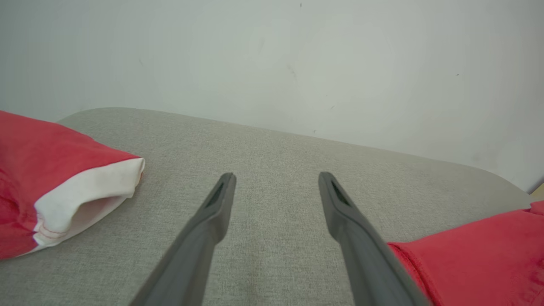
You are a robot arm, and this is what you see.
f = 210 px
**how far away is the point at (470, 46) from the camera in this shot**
approximately 557 mm

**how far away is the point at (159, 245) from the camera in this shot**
approximately 169 mm

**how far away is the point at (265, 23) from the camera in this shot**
approximately 491 mm

